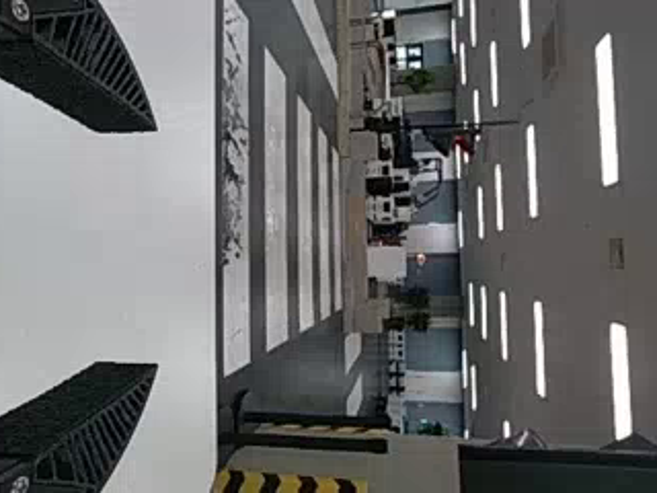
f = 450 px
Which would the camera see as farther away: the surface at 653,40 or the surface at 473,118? the surface at 473,118
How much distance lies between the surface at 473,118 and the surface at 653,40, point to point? 8.2 meters
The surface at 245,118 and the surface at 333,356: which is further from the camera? the surface at 333,356
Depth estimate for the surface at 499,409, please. 8.7 meters
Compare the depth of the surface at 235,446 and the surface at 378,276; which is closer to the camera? the surface at 235,446
